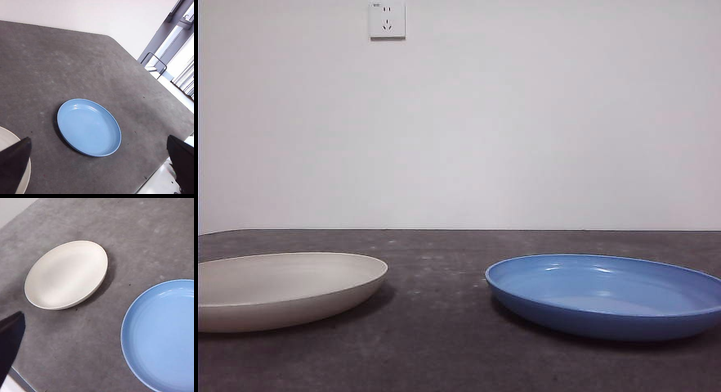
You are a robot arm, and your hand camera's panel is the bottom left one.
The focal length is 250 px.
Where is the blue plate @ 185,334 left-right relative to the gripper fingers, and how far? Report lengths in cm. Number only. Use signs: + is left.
-11.3
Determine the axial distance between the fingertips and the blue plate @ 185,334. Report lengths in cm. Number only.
22.8
